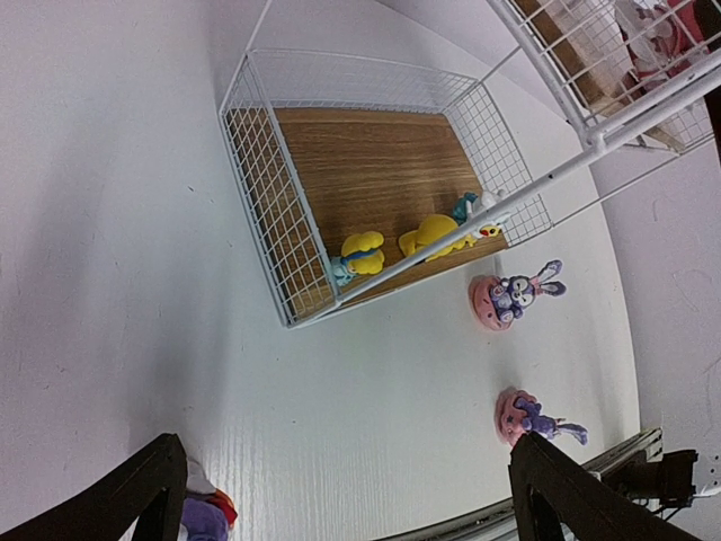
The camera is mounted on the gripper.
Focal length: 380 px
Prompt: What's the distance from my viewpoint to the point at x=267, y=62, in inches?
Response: 14.1

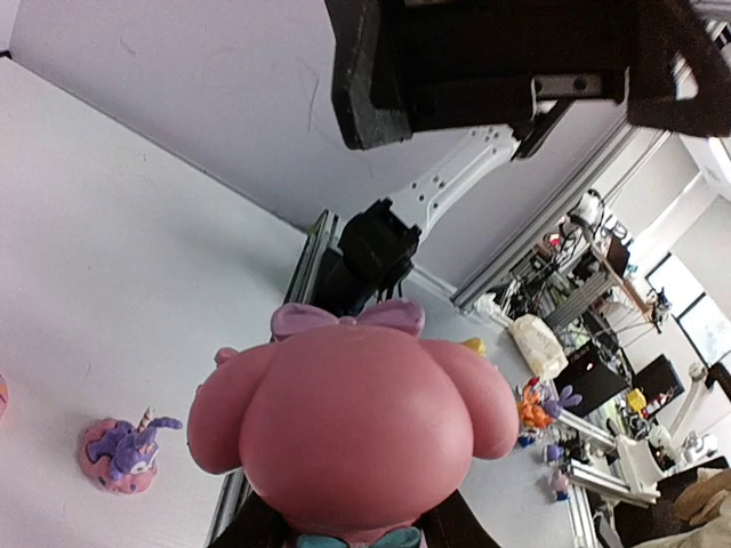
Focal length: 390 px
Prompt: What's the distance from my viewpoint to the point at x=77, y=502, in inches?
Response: 7.8

